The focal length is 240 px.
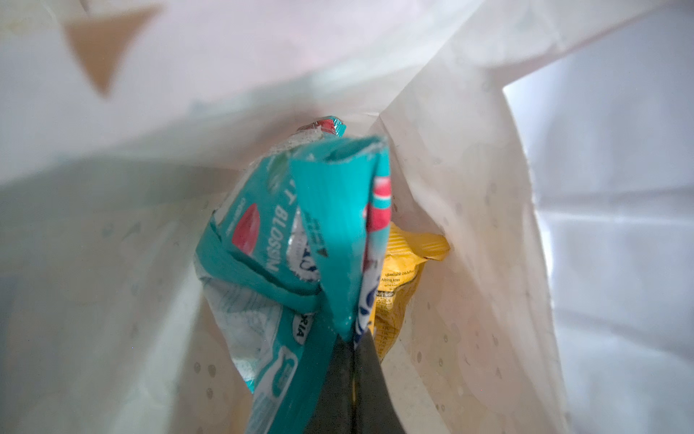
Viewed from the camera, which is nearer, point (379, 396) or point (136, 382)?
point (379, 396)

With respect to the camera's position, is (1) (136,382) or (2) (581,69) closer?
(2) (581,69)

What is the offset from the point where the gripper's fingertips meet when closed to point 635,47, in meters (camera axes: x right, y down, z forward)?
(0.056, -0.079, -0.048)

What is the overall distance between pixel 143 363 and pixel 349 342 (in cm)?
9.4

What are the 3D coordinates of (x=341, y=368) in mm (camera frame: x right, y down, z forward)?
(-3, 45, 72)

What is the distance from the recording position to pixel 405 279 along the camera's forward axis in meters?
0.166

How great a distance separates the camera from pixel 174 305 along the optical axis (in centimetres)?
12.2

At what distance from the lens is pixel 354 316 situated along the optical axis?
0.074 metres

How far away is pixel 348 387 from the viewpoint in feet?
0.216

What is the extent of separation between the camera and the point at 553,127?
62mm

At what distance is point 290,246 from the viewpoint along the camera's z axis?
0.252ft

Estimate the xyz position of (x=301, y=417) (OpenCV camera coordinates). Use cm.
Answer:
(-1.4, 5.6, 6.9)

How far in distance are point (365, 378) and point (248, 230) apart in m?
0.055

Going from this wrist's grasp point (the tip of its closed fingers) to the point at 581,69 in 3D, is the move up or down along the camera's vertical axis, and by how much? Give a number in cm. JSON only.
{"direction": "up", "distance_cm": 7.9}

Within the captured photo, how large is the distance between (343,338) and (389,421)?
0.92 inches

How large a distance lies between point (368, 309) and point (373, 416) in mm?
23

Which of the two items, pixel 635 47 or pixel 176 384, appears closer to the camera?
pixel 635 47

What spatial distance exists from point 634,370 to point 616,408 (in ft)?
0.048

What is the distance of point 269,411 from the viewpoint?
0.071 m

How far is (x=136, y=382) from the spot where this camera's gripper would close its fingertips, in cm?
9.0

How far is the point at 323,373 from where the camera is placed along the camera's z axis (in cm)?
7.1

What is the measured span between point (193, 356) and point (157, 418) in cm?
2.7

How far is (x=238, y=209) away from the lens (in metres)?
0.080

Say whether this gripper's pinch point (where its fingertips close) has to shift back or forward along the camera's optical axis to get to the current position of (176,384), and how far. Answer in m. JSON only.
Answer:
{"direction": "forward", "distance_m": 0.025}

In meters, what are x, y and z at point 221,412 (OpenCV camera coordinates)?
(-0.075, 0.112, 0.140)
